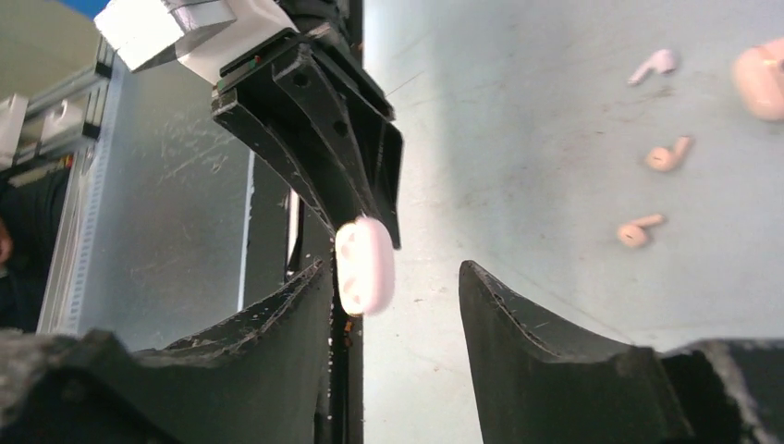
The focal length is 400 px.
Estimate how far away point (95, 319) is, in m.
0.573
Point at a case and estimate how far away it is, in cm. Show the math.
Position in the image: (392, 272)
Edges: (361, 216), (369, 316)
Size in the image = sqrt((369 - 361)^2 + (316 - 216)^2) = 100 px
Actual size: about 5.6 cm
Distance = focal length * actual size / size in the image = 400 * 5.6 / 100 = 22.4 cm
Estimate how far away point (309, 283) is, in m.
0.119
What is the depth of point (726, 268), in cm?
25.7
